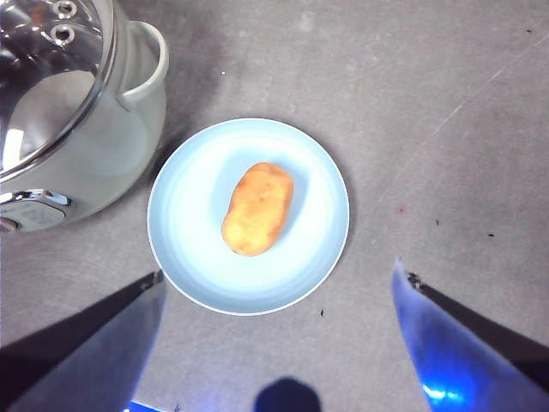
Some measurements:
1. What's the actual width across the brown potato at (256,216)?
53 mm.
2. What's the z-distance of the brown potato at (256,216) from the camera?
351 mm.
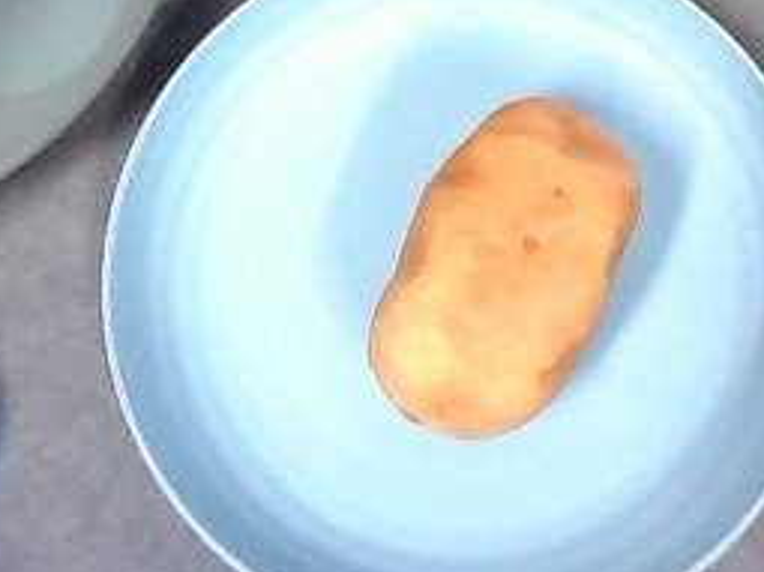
3. What's the z-distance of the plate at (286,154) from the camera?
402 mm.
